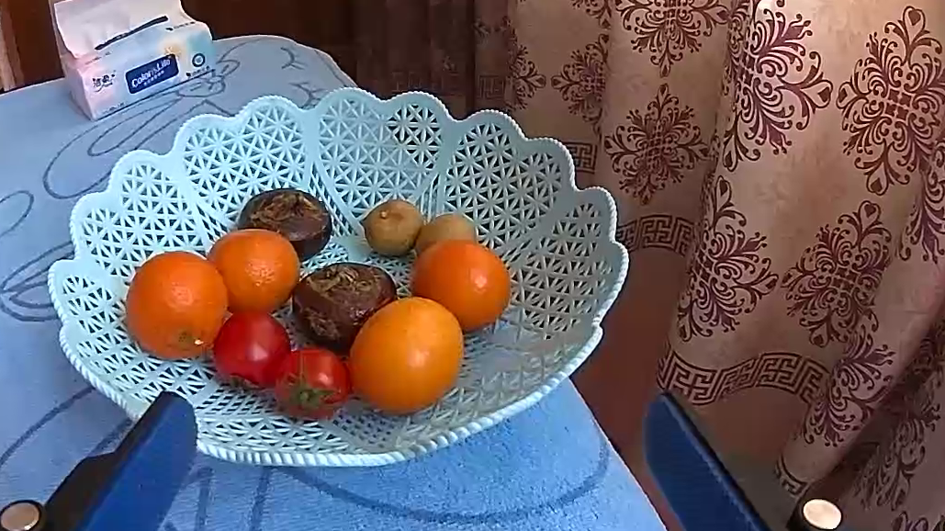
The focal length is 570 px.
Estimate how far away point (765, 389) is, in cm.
47.1
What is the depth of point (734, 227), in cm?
36.8
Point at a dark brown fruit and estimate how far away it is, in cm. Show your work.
Position in the image: (331, 303)
Edges: (307, 331), (370, 265)
Span in pixels = sqrt((370 - 307)**2 + (331 - 265)**2) = 91 px
Physical span ~ 3.6 cm
Depth = focal length * physical span / span in pixels = 570 * 3.6 / 91 = 22.5 cm
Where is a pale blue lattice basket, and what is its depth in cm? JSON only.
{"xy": [357, 150], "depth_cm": 29.2}
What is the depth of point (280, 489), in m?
0.167
